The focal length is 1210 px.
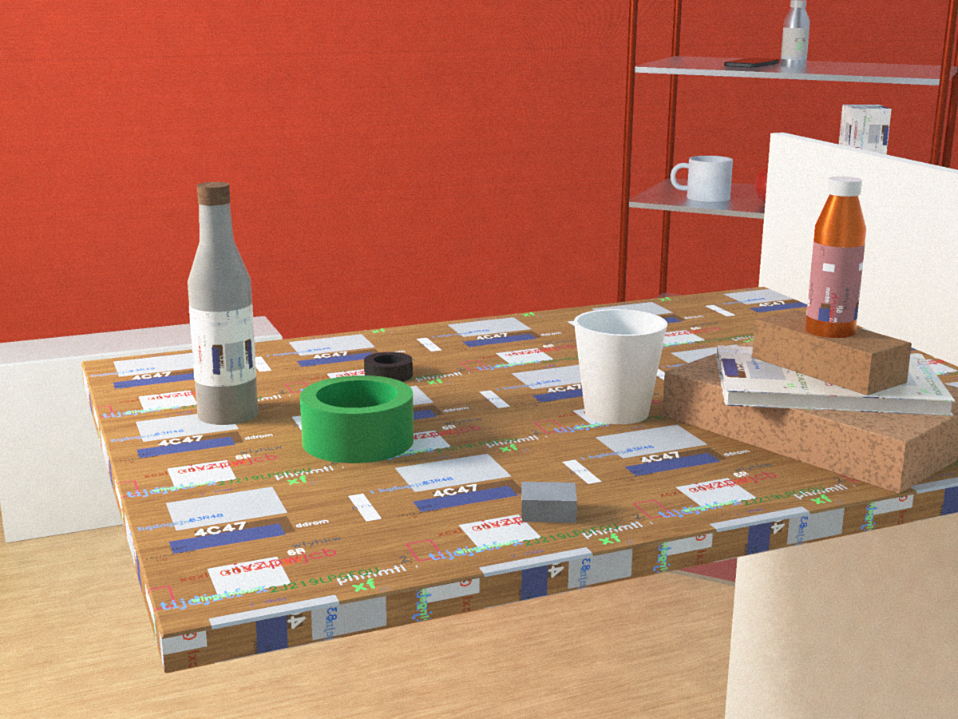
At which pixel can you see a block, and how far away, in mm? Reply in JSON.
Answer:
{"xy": [548, 502], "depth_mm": 978}

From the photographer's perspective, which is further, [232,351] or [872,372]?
[232,351]

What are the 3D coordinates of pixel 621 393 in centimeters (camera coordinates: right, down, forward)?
(13.8, 3.3, 117.7)

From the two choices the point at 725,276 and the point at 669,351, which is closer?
the point at 669,351

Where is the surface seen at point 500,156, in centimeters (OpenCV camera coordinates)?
(6.5, -59.9, 358.9)

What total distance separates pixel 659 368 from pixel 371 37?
2.25m

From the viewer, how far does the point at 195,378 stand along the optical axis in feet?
3.89

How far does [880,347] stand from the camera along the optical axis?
3.598 feet

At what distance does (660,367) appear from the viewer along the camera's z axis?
1360 millimetres

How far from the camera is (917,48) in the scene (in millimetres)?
3984

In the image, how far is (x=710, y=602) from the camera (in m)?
2.56

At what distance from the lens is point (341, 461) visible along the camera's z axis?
109.8 cm

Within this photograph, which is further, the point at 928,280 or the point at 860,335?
the point at 928,280

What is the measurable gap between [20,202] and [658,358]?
2442 mm

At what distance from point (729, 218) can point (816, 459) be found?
2.93m

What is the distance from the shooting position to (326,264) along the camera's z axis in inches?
137.82

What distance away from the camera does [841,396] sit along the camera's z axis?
109.2 centimetres

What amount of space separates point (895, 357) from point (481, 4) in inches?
101.00
